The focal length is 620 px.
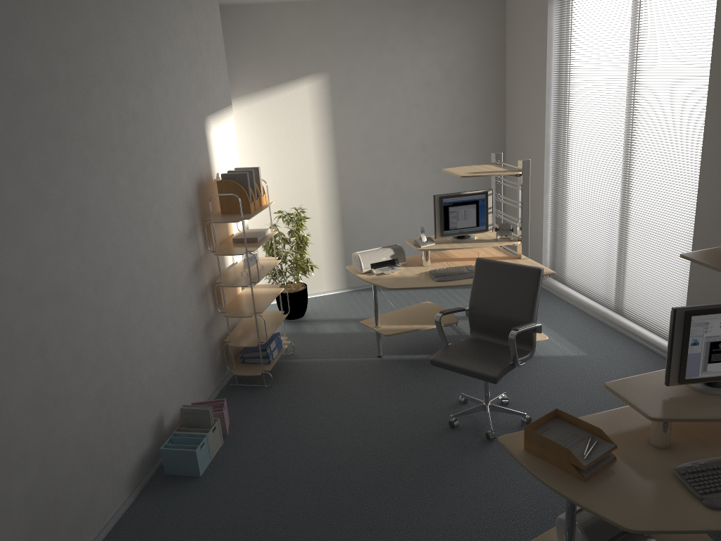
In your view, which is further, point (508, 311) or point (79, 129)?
point (508, 311)

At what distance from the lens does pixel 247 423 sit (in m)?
4.51

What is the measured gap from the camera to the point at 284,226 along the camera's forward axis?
6560 mm

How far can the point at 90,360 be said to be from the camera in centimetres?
342

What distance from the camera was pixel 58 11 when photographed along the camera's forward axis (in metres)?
3.18

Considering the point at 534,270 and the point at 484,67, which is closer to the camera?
the point at 534,270

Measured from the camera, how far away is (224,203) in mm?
4741

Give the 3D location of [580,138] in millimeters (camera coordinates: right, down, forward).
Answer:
(2032, -1219, 5766)

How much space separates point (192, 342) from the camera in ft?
15.0

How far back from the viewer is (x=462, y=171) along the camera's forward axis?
522 cm

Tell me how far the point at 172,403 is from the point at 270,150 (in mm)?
2939

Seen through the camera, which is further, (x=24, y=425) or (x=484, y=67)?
(x=484, y=67)

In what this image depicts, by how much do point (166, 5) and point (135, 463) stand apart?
3.01 metres

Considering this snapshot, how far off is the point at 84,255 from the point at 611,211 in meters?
4.27

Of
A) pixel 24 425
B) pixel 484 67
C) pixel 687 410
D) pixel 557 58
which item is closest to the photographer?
pixel 687 410

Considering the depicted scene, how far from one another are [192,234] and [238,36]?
236cm

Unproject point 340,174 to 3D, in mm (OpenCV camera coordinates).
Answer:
(-211, -1010, 6560)

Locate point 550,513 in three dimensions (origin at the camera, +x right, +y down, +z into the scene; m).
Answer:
(1.04, 1.33, 3.42)

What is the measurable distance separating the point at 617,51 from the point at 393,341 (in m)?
3.13

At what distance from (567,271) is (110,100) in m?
4.53

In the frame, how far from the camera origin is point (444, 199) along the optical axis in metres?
5.21

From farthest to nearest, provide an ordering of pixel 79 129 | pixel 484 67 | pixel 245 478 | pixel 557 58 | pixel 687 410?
pixel 484 67 > pixel 557 58 > pixel 245 478 > pixel 79 129 > pixel 687 410

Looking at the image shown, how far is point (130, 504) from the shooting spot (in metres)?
3.74
